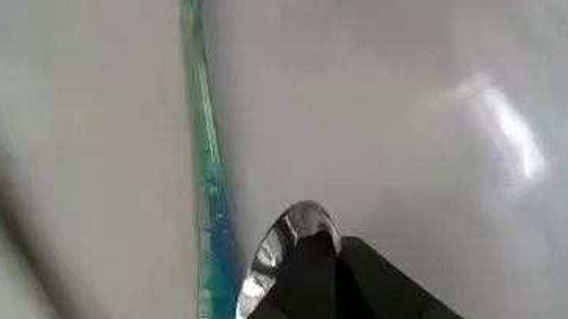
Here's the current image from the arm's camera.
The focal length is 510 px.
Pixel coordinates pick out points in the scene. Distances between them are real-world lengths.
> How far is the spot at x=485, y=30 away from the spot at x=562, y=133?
approximately 1.3 inches
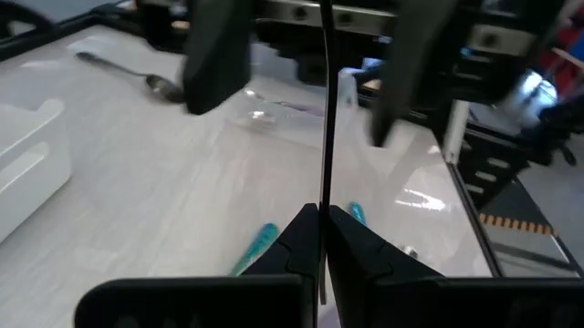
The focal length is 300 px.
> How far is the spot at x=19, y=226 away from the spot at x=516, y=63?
approximately 15.6 inches
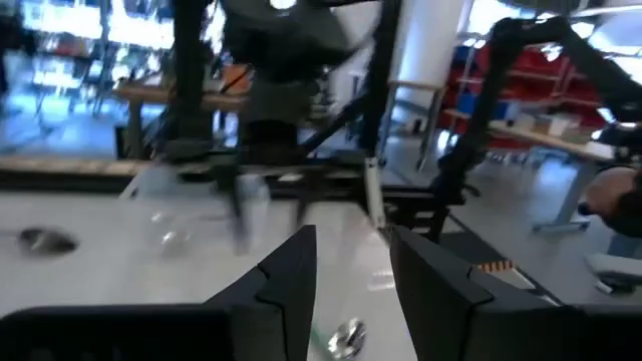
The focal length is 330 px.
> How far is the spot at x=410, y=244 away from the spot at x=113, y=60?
approximately 147.1 inches
